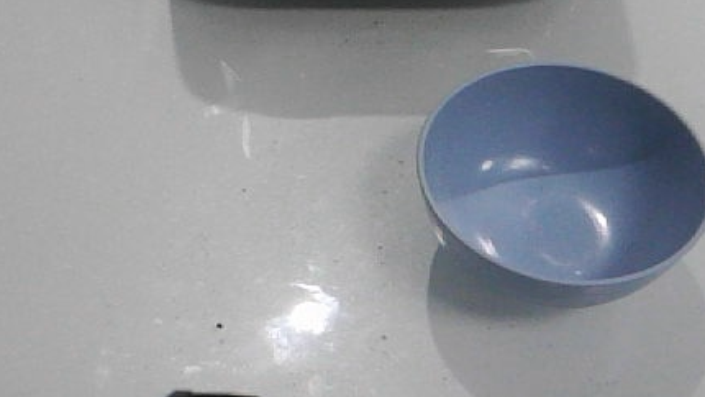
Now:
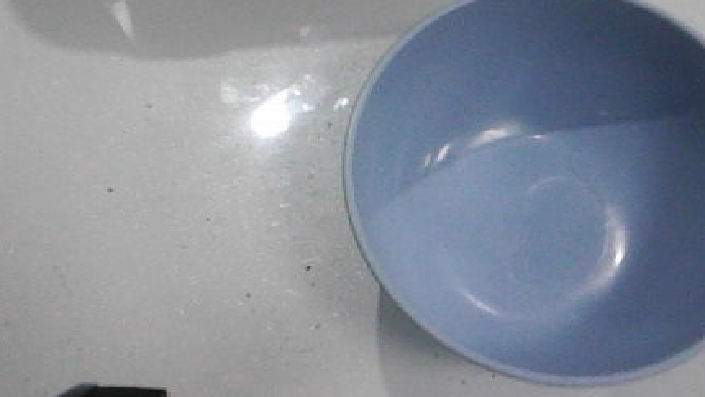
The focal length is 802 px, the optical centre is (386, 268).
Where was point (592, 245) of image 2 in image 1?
[588, 243]
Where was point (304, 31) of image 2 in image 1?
[387, 106]
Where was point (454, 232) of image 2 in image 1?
[488, 229]
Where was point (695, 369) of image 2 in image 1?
[665, 329]
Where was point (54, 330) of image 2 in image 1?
[198, 274]
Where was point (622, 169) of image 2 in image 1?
[609, 194]
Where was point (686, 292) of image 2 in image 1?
[651, 255]
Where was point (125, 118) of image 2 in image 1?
[258, 150]
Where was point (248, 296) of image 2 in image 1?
[337, 261]
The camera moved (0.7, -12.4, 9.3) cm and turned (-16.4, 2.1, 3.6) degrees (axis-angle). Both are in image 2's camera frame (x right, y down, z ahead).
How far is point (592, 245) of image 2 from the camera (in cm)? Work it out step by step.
Same point in image 1: (588, 243)
Lens distortion: small
Corrected for the turn = (588, 243) rotated by (16.4, -2.1, -3.6) degrees = (557, -7)
Parallax in y = -7 − 245 = -252 px
Pixels from centre = -7 − 268 = -275 px
Depth = (focal length × move down − pixels from centre × move ahead) / parallax = (802 × (-12.4) − (-275) × 9.3) / (-252) = (-9944.8 − (-2557.5)) / (-252) = -7387.3 / (-252) = 29.3 cm
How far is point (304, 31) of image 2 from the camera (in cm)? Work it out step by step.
Same point in image 1: (387, 106)
Lens distortion: small
Corrected for the turn = (387, 106) rotated by (16.4, -2.1, -3.6) degrees = (337, -154)
Parallax in y = -154 − 31 = -185 px
Pixels from centre = -154 − 268 = -422 px
Depth = (focal length × move down − pixels from centre × move ahead) / parallax = (802 × (-12.4) − (-422) × 9.3) / (-185) = (-9944.8 − (-3924.6)) / (-185) = -6020.2 / (-185) = 32.5 cm
